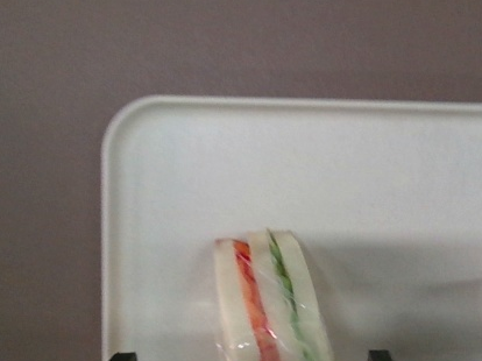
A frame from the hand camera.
**Question:** How far are the tips of the gripper jaws from the sandwich at 274,344 in centimetres?
**Answer:** about 5.1cm

**Question:** Does the tray at 396,179 appear on the right-hand side relative to the gripper? Reply YES or NO.
**Answer:** YES

**Question:** how far forward must the claw go to be level with the tray at 396,179
(Unit: centimetres)
**Answer:** about 11.1cm

